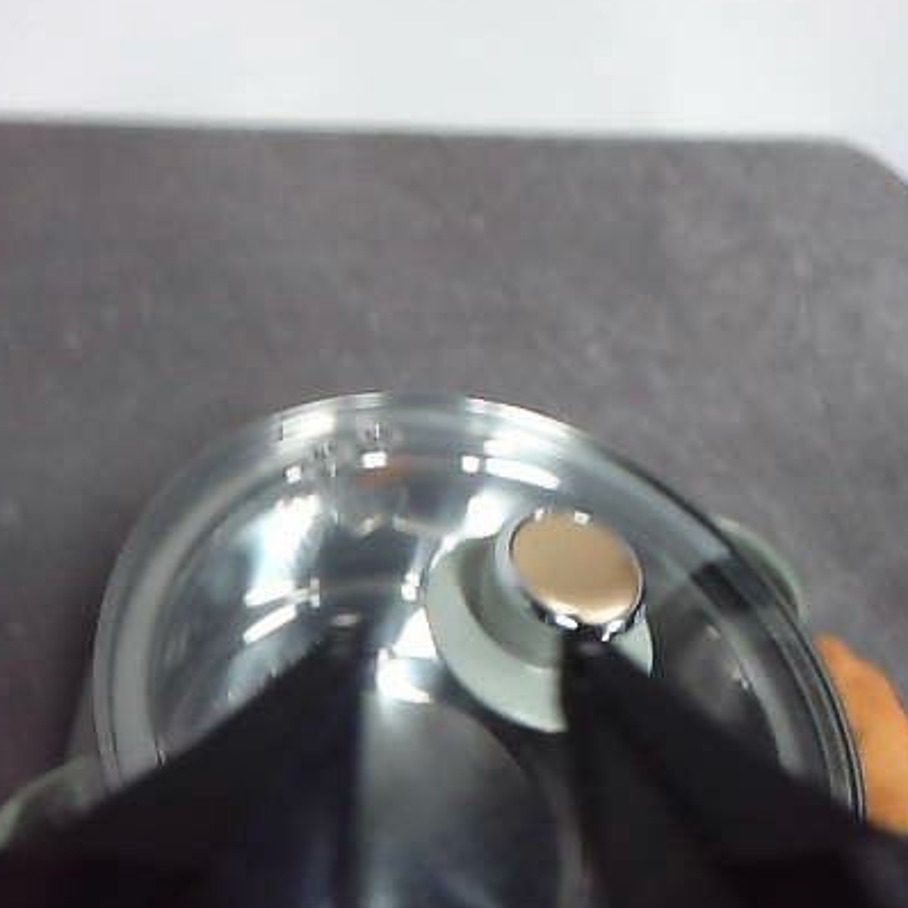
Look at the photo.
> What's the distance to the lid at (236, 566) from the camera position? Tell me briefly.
Approximately 34.3 centimetres.
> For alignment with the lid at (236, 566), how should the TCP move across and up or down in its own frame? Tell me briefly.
It's 7.5 centimetres left and 8.7 centimetres down.
